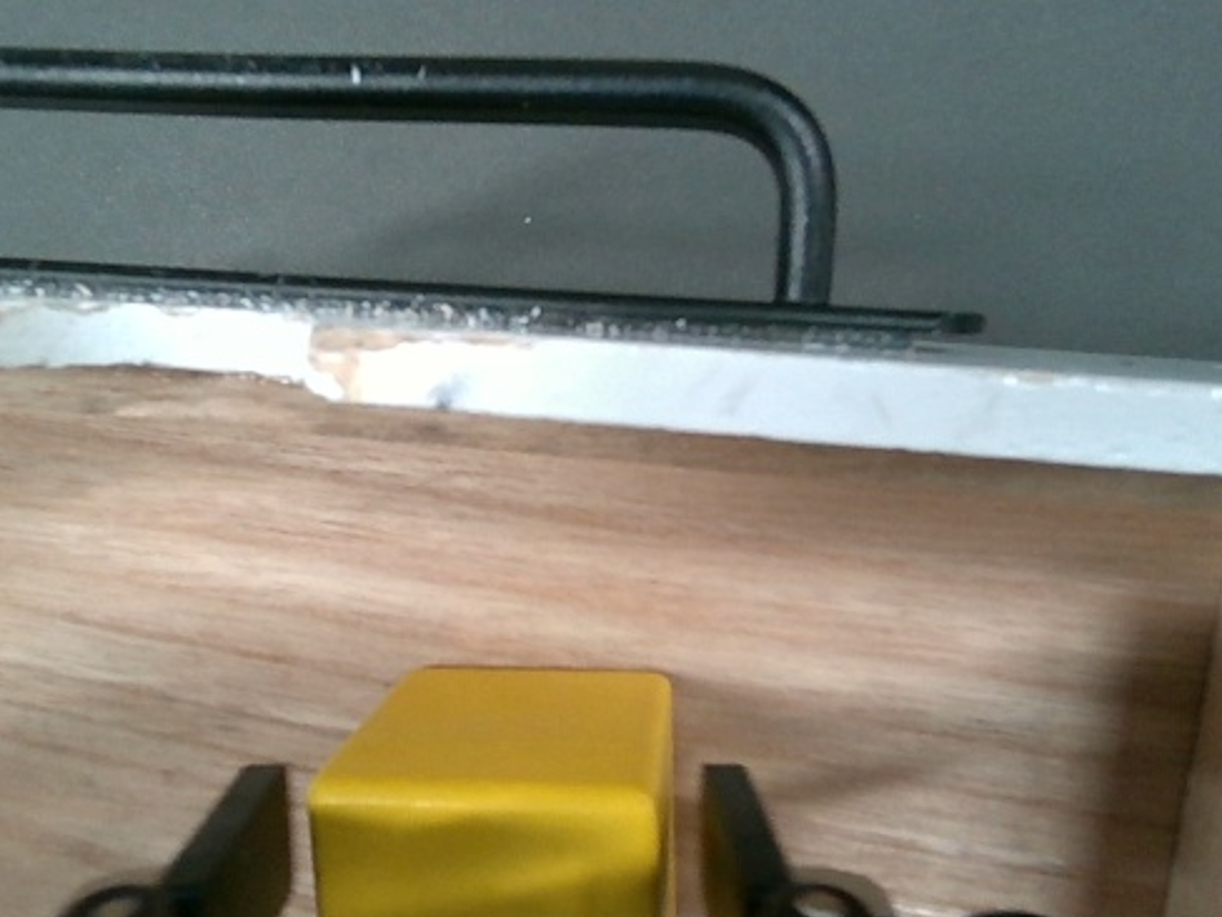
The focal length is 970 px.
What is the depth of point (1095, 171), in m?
0.250
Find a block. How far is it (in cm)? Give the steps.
Position in the image: (494, 875)
Opposite edges: (314, 870), (672, 870)
Size in pixels = 672 - 314 = 358 px
True size: about 4.9 cm
Distance = focal length * true size / size in pixels = 970 * 4.9 / 358 = 13.3 cm
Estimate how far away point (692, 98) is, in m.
0.125
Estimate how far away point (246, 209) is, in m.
0.285
